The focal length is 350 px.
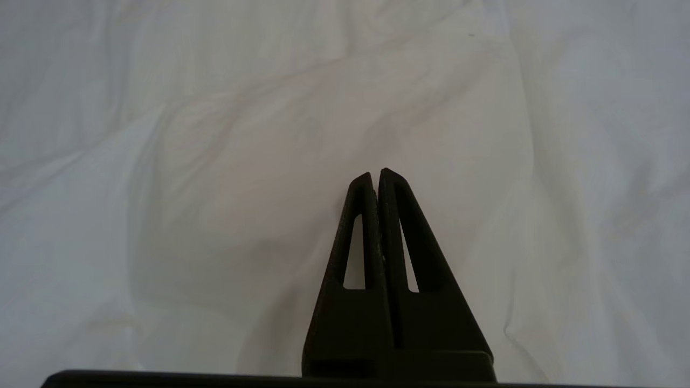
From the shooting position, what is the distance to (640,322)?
19.8 centimetres

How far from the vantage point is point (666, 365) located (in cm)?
18.9

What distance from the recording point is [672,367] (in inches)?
7.43

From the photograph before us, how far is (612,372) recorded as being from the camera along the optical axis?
19.4cm

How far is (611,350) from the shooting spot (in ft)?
0.65
